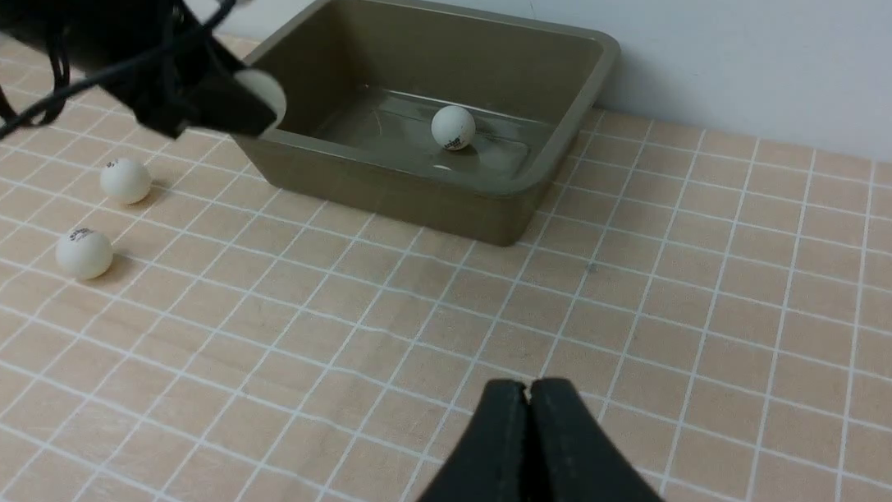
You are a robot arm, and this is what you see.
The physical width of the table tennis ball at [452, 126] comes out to 0.039 metres.
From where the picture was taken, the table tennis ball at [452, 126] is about 0.660 metres away.
